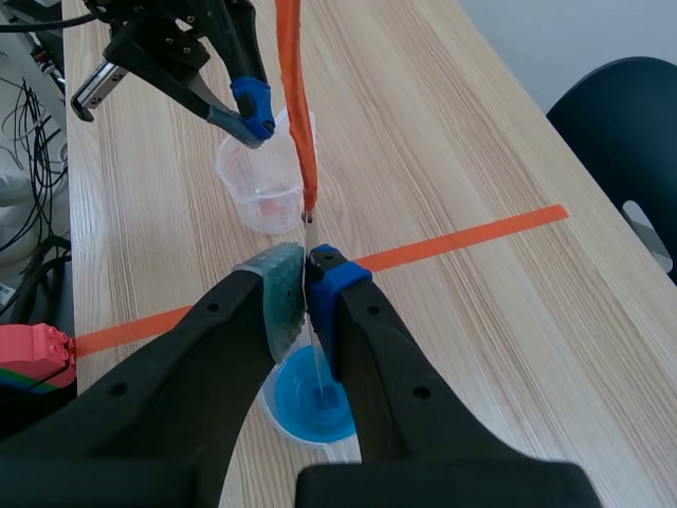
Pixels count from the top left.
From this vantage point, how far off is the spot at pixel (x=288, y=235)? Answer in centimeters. 44cm.
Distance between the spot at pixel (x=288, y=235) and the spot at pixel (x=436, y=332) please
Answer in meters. 0.18m.
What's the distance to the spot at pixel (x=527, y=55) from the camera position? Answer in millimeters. 819mm.
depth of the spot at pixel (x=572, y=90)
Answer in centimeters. 58cm.
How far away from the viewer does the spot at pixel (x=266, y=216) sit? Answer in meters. 0.40m.
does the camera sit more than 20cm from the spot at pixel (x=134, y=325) Yes.
